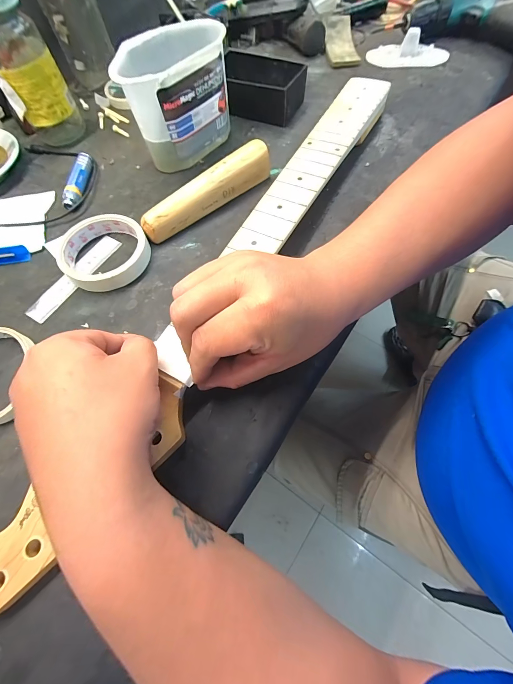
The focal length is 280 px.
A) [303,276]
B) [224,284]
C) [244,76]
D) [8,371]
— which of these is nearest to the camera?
[224,284]

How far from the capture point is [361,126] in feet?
1.136

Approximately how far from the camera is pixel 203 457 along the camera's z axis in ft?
0.730

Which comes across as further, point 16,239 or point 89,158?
point 89,158

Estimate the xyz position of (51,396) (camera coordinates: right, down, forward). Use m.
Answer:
(-0.107, 0.028, 0.148)

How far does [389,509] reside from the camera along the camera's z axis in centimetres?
37.4

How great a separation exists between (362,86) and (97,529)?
1.777ft

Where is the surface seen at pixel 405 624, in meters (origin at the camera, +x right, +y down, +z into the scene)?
(0.385, 0.730, 0.733)

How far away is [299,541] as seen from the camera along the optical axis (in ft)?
2.675

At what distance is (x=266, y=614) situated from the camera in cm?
15.7

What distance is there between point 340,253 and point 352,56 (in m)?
0.474

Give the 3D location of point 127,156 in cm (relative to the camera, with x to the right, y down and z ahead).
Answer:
(-17.8, -25.5, 39.2)

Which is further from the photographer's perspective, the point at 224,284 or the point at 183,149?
the point at 183,149

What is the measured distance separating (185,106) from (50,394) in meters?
0.338

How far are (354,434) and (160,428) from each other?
0.304 m

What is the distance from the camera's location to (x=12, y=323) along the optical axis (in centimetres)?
28.1

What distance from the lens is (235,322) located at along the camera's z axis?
0.170m

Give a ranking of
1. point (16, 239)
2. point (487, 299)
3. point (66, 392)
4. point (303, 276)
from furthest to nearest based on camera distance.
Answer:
1. point (487, 299)
2. point (16, 239)
3. point (303, 276)
4. point (66, 392)

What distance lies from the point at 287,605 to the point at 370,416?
12.07 inches

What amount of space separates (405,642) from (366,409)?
0.732 meters

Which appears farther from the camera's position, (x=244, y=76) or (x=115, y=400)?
(x=244, y=76)

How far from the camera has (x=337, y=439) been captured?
41.5cm

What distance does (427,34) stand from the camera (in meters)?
0.465
